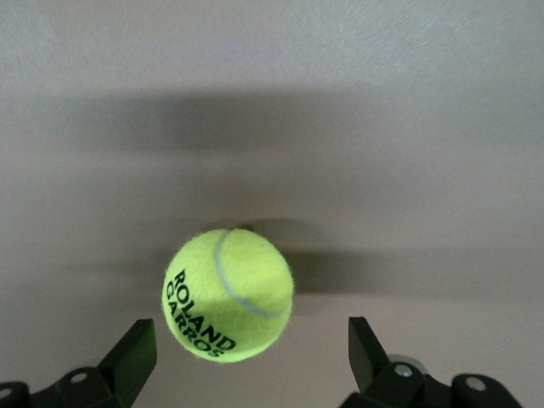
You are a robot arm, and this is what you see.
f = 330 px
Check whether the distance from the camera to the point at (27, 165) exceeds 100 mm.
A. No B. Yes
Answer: B
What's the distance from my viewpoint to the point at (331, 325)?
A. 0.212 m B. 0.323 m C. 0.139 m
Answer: A
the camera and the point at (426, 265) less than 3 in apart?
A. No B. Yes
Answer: A
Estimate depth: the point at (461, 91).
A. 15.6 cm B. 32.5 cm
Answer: A
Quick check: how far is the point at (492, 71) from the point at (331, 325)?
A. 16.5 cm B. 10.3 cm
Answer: A
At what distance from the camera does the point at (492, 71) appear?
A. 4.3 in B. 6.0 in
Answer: B
